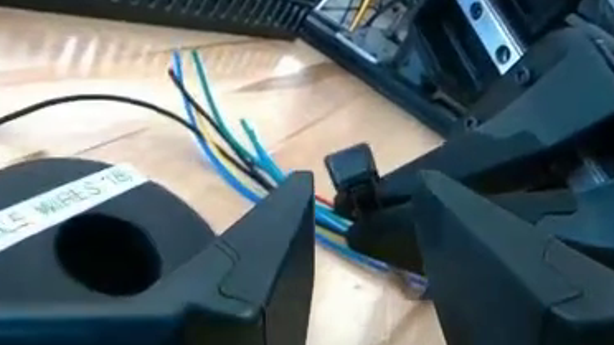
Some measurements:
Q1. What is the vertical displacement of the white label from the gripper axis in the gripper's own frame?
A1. down 1.2 centimeters

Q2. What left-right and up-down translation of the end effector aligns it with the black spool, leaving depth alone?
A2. left 7.1 centimeters and down 2.0 centimeters

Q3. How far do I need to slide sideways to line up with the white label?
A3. left 7.7 centimeters

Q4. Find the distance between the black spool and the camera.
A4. 12.9 centimeters

